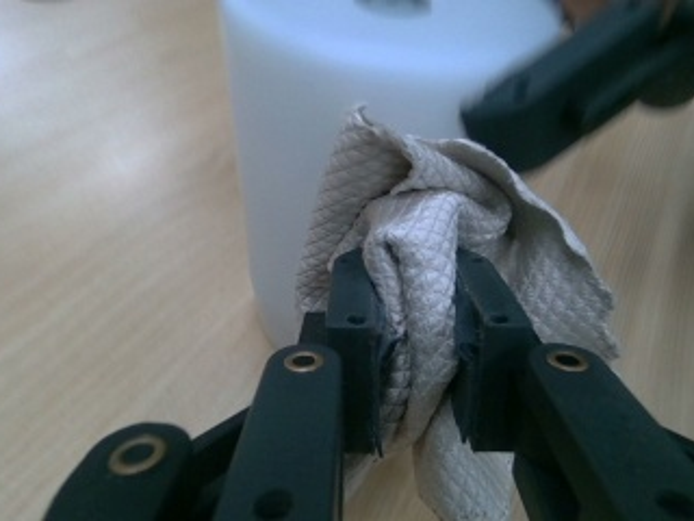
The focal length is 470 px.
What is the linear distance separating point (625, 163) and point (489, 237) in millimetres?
239

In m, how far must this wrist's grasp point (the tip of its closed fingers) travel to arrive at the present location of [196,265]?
0.122

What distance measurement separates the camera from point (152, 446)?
59 mm

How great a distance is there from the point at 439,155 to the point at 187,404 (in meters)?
0.128

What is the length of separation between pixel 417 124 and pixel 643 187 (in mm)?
241

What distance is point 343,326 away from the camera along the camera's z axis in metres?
0.074

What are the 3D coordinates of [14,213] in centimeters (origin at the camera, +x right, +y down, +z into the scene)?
(-15.3, -2.1, 21.9)

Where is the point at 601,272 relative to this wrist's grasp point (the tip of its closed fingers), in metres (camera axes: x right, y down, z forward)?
(0.109, -0.002, 0.107)

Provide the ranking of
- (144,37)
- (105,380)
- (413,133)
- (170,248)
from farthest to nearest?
1. (144,37)
2. (170,248)
3. (105,380)
4. (413,133)

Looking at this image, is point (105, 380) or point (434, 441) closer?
point (434, 441)

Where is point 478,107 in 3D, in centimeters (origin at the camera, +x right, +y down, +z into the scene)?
(2.7, -3.1, 9.5)

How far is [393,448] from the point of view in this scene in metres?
0.091

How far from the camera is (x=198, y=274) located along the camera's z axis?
204mm

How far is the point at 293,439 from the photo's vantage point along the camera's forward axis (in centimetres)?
5.6

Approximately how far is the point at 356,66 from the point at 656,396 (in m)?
0.173

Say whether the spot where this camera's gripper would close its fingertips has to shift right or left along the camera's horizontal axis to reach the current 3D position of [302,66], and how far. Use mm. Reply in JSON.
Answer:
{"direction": "left", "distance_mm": 22}

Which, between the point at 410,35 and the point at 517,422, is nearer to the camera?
the point at 517,422

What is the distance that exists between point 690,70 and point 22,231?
248mm

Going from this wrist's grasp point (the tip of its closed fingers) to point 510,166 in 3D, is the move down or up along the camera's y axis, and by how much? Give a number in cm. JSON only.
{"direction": "up", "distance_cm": 2.7}

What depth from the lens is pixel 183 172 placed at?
0.811 ft

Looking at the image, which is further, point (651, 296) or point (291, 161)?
point (651, 296)

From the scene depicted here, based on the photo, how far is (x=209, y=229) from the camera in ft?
0.728

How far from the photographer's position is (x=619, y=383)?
6.3cm

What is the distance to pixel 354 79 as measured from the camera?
0.311ft

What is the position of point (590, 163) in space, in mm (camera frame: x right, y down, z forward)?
(148, -59, 280)

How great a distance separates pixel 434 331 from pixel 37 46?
1.190 feet

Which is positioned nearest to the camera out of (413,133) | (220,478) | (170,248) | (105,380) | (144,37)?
(220,478)
